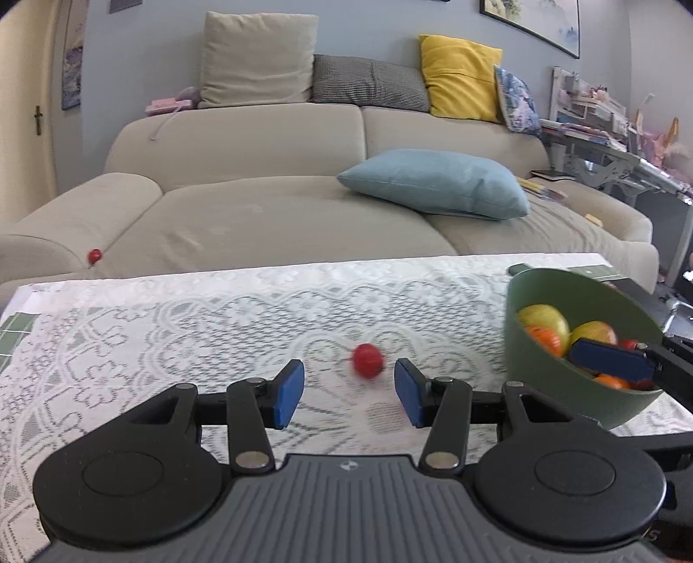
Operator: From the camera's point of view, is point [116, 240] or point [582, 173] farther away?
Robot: In this photo, of point [582, 173] and point [116, 240], the more distant one is point [582, 173].
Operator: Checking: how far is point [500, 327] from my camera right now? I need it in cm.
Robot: The distance between the lens and point [500, 327] is 35.5 cm.
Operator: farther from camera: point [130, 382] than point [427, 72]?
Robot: nope
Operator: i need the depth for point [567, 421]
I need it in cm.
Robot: The depth of point [567, 421] is 6.4 cm.
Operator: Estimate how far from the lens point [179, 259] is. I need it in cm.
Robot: From the lens, point [179, 259] is about 48.8 cm away.
